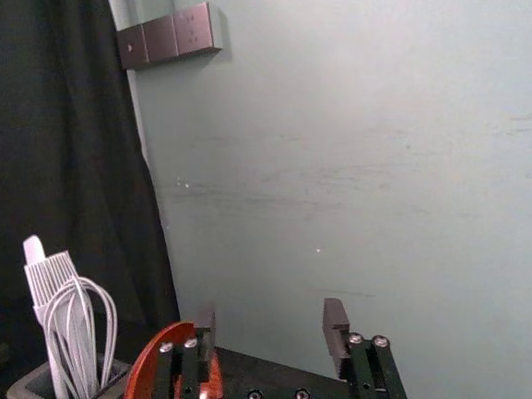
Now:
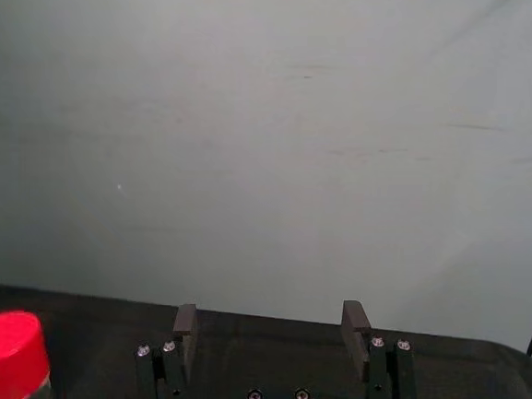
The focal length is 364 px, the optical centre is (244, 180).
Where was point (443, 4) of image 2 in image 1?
out of view
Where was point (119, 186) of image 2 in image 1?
[317, 250]
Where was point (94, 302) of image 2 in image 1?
[330, 386]
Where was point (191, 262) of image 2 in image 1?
[393, 331]
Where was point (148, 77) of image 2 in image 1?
[349, 147]
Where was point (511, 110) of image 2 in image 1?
out of view
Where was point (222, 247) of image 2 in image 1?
[431, 319]
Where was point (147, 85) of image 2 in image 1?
[348, 154]
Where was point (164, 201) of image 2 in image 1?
[364, 266]
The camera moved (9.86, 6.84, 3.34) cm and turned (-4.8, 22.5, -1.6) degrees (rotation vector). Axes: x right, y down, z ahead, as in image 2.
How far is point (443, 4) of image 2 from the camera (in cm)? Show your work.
Match in image 1: out of view, so can't triangulate
Estimated depth ≈ 55.9 cm
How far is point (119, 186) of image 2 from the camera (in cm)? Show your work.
Match in image 1: (317, 250)
Lens distortion: small
With the camera's turn undone = (317, 250) rotated by (4.8, -22.5, 1.6) degrees = (171, 218)
Shift in x = 171 - 119 = 52 px
Pixels from centre = 171 - 244 = -73 px
Depth = (focal length × move right - pixels from centre × move ahead) / shift = (364 × 9.86 - (-73) × 3.34) / 52 = (3589.04 - (-243.82)) / 52 = 3832.86 / 52 = 73.7 cm
